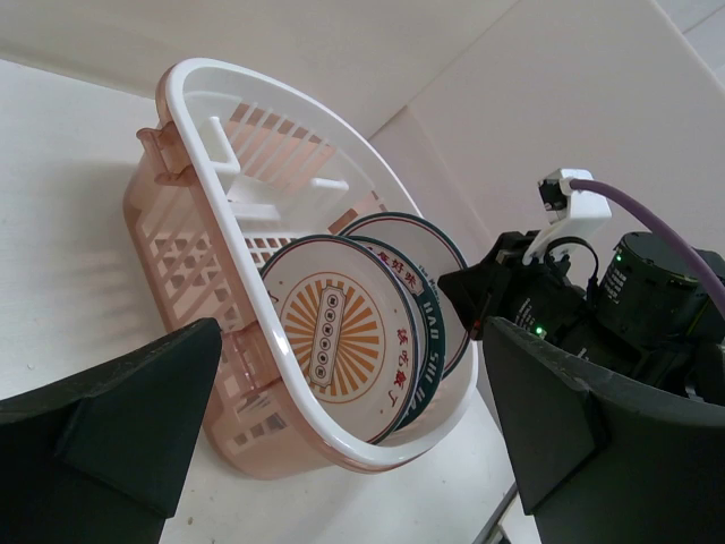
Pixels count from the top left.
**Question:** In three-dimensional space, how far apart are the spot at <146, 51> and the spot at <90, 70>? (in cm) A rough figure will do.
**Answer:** 7 centimeters

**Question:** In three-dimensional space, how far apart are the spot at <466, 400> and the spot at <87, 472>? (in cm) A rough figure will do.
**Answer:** 39 centimeters

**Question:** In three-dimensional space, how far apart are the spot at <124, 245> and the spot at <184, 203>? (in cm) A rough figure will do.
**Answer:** 13 centimeters

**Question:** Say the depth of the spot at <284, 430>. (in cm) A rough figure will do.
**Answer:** 31 centimeters

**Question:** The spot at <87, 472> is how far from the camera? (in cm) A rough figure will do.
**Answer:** 8 centimeters

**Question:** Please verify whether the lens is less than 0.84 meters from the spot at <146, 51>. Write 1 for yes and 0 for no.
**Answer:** 1

